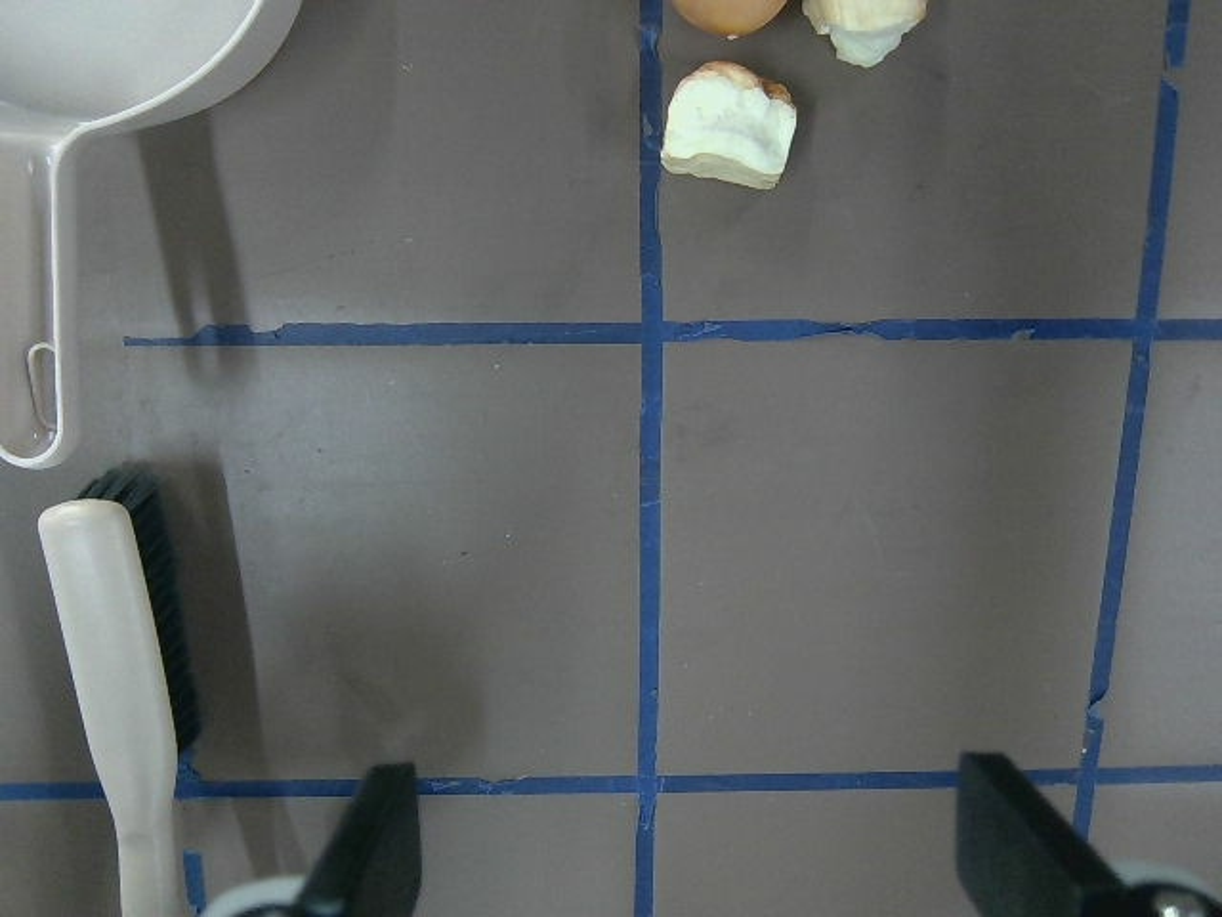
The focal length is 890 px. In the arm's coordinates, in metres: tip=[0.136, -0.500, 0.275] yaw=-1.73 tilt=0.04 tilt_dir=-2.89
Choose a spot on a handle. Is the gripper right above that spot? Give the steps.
Handle: at (41, 421)
Going straight down, the gripper lands at: (630, 491)
Error right in the picture ≈ -0.233 m
Error up in the picture ≈ 0.050 m
Picture right, in the arm's axes = (cos(yaw), sin(yaw)) = (cos(-1.73), sin(-1.73)) = (-0.159, -0.987)
Picture up, in the arm's axes = (-sin(yaw), cos(yaw)) = (0.987, -0.159)
Move = error right × picture right + error up × picture up = -0.233 × (-0.159, -0.987) + 0.050 × (0.987, -0.159) = (0.086, 0.222) m
Goal = tip + move = (0.136, -0.500) + (0.086, 0.222) = (0.222, -0.278) m
Length of the move = √(0.086² + 0.222²) = 0.238 m
Lined up (within 0.02 m)? 0.238 ≥ 0.02, so no
